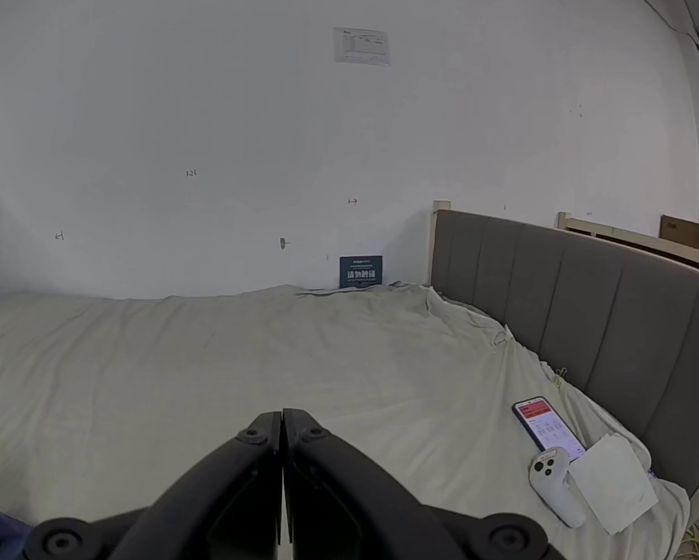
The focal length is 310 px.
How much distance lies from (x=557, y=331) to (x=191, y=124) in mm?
1273

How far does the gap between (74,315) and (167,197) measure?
0.553m

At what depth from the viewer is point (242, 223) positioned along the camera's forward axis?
1.103 m

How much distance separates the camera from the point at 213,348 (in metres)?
0.693

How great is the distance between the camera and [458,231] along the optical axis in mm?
1011

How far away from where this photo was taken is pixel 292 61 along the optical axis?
3.218ft

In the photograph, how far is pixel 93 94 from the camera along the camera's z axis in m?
0.805

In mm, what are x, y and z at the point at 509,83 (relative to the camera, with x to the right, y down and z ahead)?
(800, -897, 1195)

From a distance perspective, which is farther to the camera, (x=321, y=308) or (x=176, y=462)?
(x=321, y=308)

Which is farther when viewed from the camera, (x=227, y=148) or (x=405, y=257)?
(x=405, y=257)

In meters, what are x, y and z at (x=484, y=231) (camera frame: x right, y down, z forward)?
(0.397, -0.139, 0.870)

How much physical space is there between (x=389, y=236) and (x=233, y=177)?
2.097 ft

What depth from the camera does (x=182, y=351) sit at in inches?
25.94

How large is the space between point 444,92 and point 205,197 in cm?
105.8

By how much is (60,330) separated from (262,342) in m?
0.652

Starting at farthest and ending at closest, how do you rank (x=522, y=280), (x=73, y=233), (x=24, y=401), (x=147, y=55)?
(x=73, y=233)
(x=147, y=55)
(x=522, y=280)
(x=24, y=401)

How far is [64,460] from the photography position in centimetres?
28.5

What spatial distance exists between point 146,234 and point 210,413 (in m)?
0.867

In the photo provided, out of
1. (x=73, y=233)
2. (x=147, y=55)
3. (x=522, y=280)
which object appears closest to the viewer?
(x=522, y=280)

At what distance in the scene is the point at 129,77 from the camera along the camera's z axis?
2.730 feet

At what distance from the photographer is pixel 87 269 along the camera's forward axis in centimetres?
98.4

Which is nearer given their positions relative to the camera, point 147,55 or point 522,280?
point 522,280

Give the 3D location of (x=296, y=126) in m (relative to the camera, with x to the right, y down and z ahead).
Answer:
(-0.178, -0.562, 1.056)
